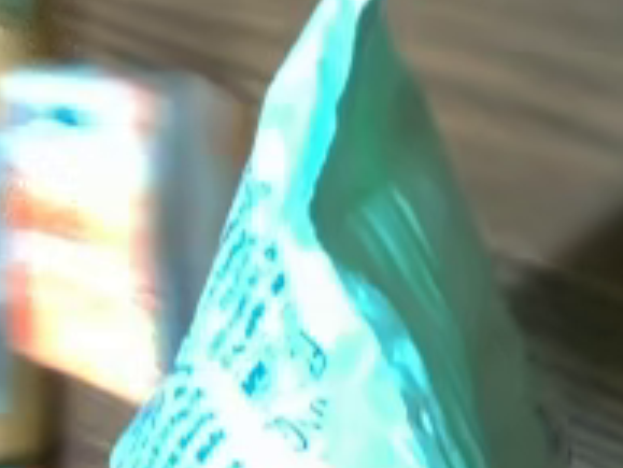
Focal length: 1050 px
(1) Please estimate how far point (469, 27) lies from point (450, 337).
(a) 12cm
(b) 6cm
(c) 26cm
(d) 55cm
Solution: a
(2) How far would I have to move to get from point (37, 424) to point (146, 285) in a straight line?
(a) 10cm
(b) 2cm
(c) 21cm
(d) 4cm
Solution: a
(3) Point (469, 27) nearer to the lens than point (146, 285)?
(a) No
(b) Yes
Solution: b
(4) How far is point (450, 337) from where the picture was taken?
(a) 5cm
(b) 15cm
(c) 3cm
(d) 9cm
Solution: d
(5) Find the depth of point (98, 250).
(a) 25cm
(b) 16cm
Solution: a
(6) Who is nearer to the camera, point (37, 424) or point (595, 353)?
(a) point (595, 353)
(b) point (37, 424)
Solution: a
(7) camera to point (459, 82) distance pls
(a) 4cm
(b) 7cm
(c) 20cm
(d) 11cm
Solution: c
